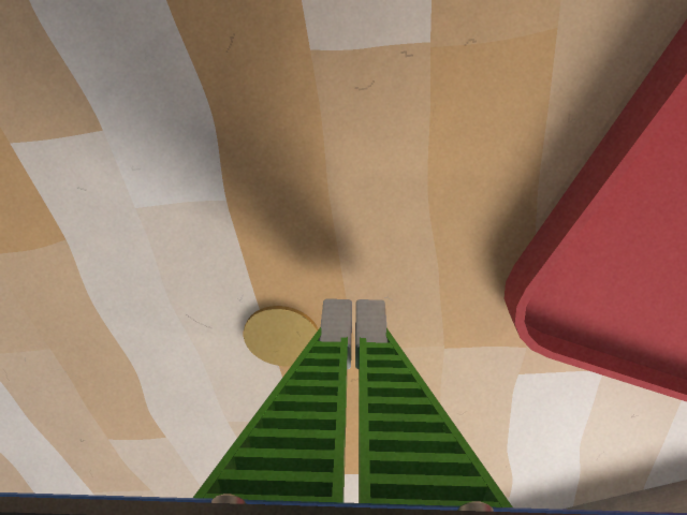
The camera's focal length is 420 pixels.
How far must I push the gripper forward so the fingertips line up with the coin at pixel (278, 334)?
0.9 cm
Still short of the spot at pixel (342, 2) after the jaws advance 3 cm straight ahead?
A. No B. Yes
A
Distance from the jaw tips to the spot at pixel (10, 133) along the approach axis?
1.4 cm
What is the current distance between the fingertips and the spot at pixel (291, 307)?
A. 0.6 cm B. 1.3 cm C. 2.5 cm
C
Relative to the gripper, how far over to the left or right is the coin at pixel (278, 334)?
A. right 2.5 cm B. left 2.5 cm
B
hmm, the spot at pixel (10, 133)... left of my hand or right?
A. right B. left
B
